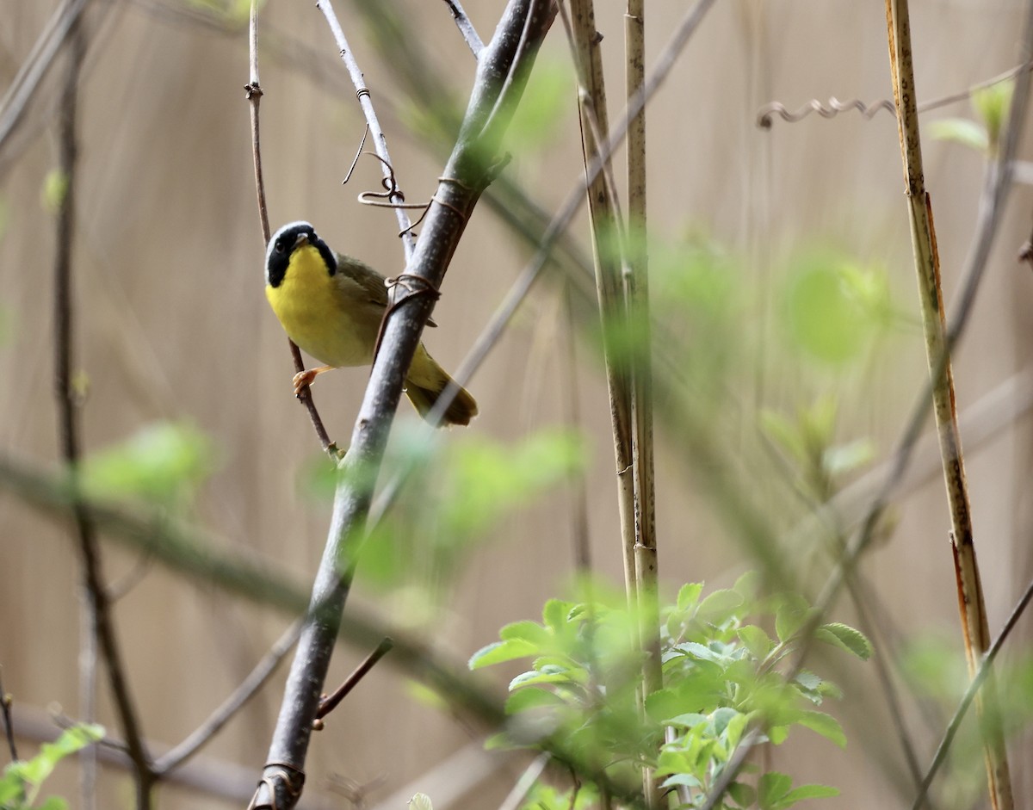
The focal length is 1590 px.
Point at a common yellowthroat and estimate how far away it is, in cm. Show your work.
Position in the image: (342, 315)
Opposite edges: (269, 247), (468, 423)
Size in pixels = √((468 − 269)² + (423 − 247)²) = 266 px
Actual size ≈ 10.3 cm
Depth = focal length × actual size / size in pixels = 1590 × 10.3 / 266 = 61.6 cm
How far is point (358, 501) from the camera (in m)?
0.265
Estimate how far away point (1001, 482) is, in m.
0.700
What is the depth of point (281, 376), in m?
0.857
